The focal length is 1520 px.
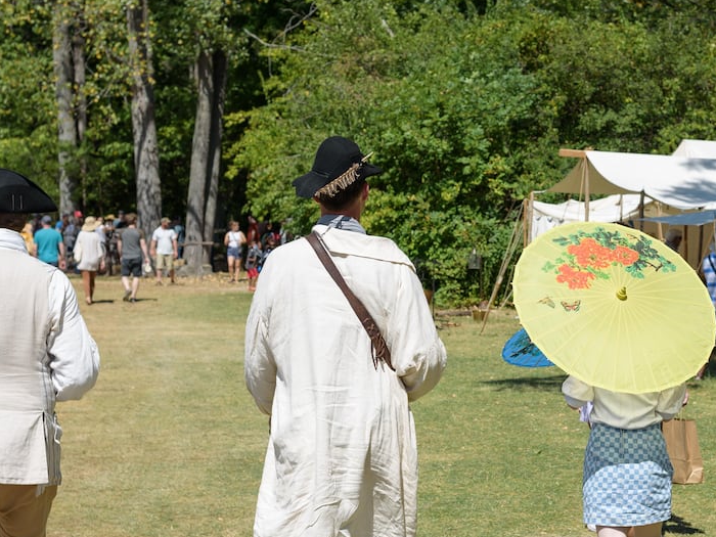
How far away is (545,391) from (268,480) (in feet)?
38.3

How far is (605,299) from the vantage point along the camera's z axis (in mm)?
5968

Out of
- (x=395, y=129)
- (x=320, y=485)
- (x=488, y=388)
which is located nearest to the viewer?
(x=320, y=485)

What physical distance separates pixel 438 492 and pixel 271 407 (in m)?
5.31

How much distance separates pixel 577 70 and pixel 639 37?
1541 mm

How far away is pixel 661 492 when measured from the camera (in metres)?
5.93

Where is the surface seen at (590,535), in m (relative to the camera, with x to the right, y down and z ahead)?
(1.34, 1.55, 8.71)

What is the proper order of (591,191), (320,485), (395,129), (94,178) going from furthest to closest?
(94,178)
(395,129)
(591,191)
(320,485)

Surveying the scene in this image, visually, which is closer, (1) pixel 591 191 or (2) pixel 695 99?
(1) pixel 591 191

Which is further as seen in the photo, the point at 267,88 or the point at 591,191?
the point at 267,88

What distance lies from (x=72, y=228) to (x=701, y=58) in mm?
20728

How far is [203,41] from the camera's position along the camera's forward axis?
39.7 m

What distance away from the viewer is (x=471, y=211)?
27.4 m

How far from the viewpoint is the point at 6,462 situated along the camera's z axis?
5.10 m

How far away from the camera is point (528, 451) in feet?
39.5

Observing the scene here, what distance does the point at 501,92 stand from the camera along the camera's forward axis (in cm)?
2832

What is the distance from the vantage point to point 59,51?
151 feet

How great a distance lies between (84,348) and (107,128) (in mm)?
43579

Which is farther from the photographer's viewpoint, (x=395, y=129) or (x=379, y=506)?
(x=395, y=129)

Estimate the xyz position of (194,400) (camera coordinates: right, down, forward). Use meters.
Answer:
(-1.65, 1.34, 15.69)

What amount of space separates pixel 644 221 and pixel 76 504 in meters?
10.2

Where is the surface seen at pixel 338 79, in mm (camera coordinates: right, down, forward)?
(-410, -4010, 32484)

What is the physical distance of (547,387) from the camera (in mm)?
16768
